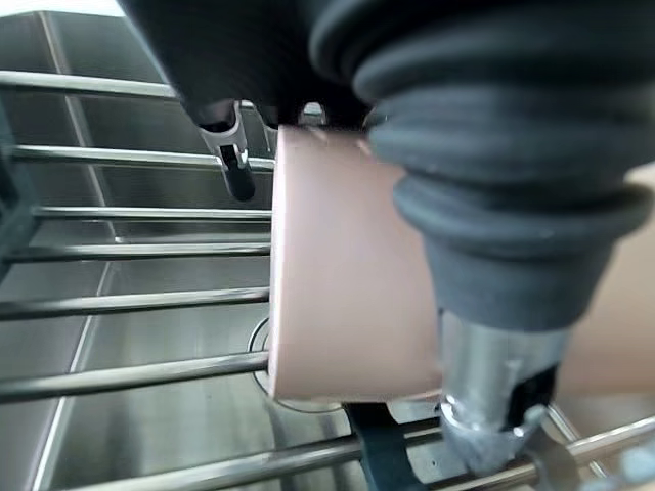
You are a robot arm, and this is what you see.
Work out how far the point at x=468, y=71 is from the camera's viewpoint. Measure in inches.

1.7

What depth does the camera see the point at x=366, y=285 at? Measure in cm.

7.7

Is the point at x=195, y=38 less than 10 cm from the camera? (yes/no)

yes

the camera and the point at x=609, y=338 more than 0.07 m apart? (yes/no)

yes

